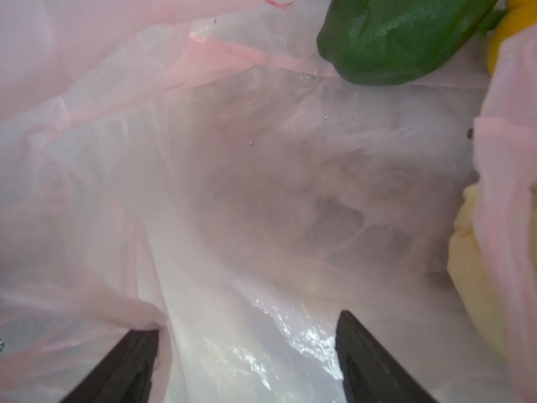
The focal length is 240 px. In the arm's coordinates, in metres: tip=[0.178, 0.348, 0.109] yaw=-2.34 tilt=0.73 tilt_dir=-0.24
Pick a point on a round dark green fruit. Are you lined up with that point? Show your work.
Round dark green fruit: pixel (404, 27)
Going straight down, the gripper lands at: (297, 276)
Error right in the picture ~ 0.071 m
Error up in the picture ~ 0.126 m
Picture right, in the arm's axes = (cos(yaw), sin(yaw)) = (cos(-2.34), sin(-2.34)) = (-0.696, -0.718)
Picture up, in the arm's axes = (-sin(yaw), cos(yaw)) = (0.718, -0.696)
Move = error right * picture right + error up * picture up = 0.071 * (-0.696, -0.718) + 0.126 * (0.718, -0.696) = (0.041, -0.139) m
New position = tip + move = (0.178, 0.348) + (0.041, -0.139) = (0.219, 0.209) m
Distance to move = sqrt(0.041**2 + (-0.139)**2) = 0.145 m
Lined up (within 0.02 m)? 0.145 >= 0.02, so no
